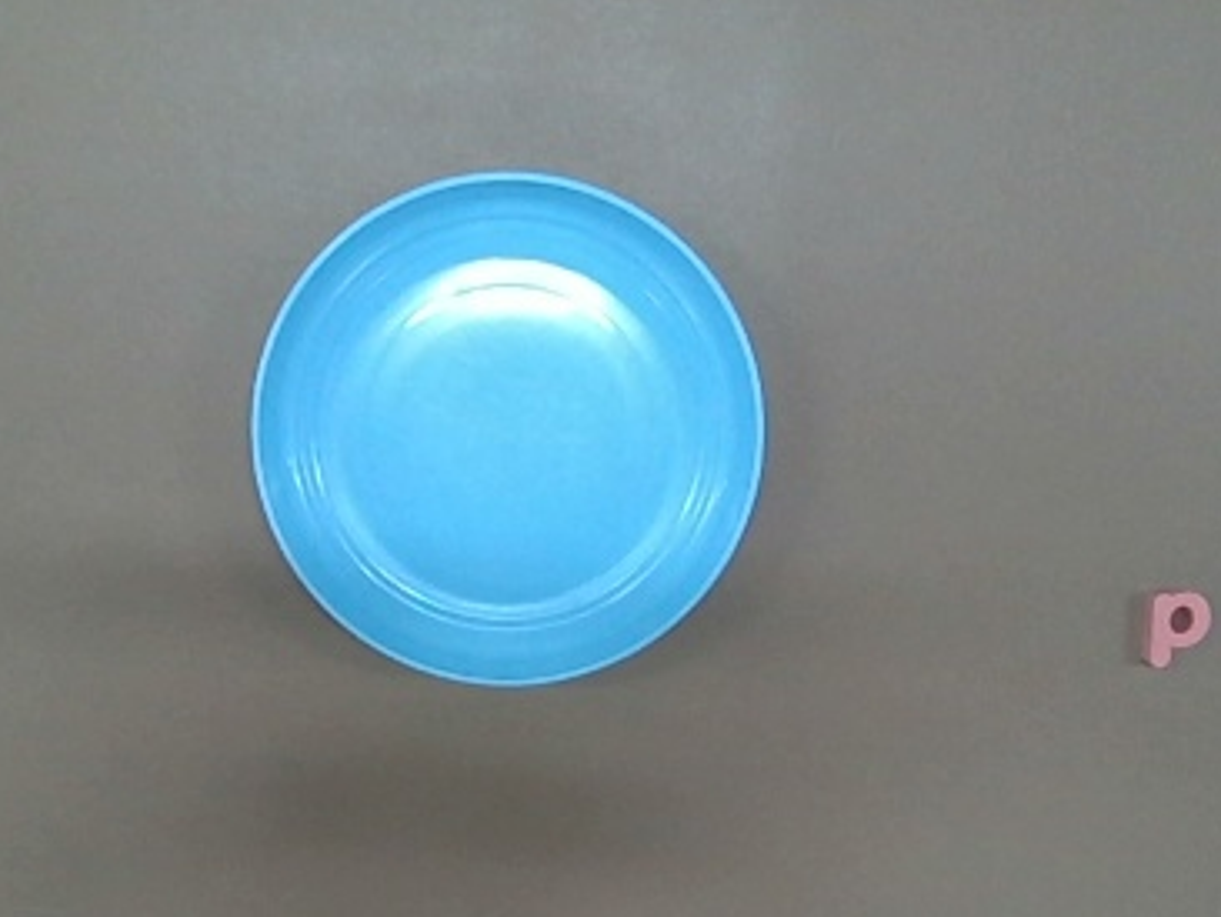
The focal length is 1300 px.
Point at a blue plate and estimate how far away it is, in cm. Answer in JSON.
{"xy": [508, 425], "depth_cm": 51.7}
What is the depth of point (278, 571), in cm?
53.2
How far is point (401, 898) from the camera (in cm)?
56.4
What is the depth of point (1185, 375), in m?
0.52
